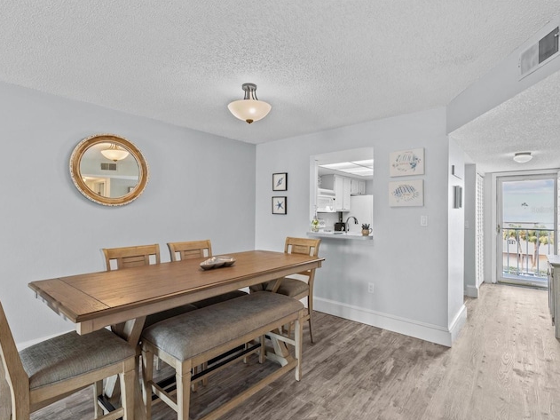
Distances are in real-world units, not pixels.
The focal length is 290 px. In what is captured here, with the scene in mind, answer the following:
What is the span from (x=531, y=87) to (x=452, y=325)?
2313 mm

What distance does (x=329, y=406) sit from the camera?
2017 millimetres

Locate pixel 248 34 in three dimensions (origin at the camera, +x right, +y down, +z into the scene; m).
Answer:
(-0.19, -1.07, 1.80)

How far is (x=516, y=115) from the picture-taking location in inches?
87.7

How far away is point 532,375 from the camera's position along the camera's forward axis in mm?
2398

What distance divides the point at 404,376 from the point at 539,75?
227 cm

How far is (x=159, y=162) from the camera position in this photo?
354cm

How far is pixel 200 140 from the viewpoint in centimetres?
396

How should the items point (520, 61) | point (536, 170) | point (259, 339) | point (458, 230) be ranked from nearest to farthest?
1. point (520, 61)
2. point (259, 339)
3. point (458, 230)
4. point (536, 170)

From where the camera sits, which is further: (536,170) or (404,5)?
(536,170)

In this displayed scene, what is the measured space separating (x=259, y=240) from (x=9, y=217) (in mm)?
2967

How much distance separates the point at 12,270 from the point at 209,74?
238 centimetres

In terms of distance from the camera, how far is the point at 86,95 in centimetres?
277

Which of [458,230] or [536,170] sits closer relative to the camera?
[458,230]

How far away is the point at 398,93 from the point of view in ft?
8.73

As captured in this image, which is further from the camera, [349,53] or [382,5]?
[349,53]

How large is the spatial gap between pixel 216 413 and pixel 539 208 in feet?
19.5

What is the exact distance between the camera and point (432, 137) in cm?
302

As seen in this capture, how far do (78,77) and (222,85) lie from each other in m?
1.16

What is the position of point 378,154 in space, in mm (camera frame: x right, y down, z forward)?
(1141, -638, 3415)

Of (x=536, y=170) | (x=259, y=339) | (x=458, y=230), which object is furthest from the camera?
(x=536, y=170)

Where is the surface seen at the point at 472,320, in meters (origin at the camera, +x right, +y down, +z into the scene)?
(2.34, 1.34, 3.59)

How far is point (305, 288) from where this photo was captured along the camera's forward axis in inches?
115
